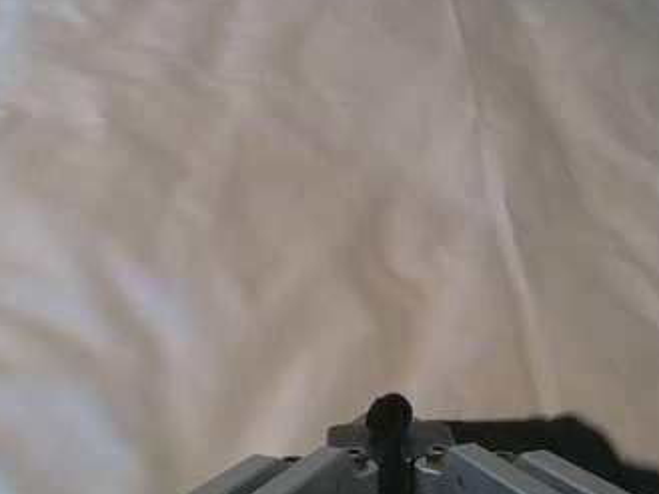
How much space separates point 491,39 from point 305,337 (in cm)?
51.7

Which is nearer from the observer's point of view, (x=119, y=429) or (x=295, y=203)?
(x=119, y=429)

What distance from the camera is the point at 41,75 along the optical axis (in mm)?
532

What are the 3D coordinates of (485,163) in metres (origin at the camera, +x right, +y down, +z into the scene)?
(0.113, -0.061, 0.572)

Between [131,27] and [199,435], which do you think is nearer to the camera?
[199,435]

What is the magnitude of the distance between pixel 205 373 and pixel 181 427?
31mm

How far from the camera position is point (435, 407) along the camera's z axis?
0.369 meters

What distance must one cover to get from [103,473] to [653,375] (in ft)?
0.986

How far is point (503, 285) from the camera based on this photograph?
457mm

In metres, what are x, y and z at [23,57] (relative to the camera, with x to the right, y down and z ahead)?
(-0.215, -0.134, 0.556)

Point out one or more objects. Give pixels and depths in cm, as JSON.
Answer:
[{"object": "white sheet", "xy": [297, 129], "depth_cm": 55.1}]

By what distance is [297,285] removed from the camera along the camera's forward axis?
41.2 centimetres

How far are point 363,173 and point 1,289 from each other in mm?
249

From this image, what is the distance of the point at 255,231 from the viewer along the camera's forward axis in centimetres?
43.9

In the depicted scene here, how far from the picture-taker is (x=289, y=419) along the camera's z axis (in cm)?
34.3

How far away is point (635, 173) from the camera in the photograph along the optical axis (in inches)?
25.58

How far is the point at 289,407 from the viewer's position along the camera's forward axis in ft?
1.142

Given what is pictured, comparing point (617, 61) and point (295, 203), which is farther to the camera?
point (617, 61)
